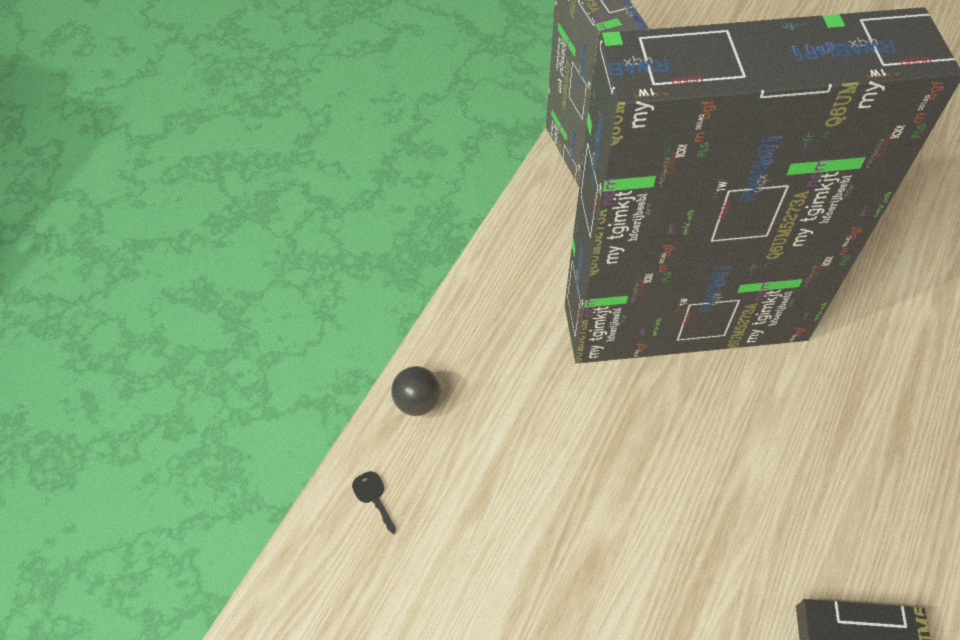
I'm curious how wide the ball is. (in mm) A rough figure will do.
38 millimetres.
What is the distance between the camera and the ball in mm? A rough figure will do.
685 millimetres.
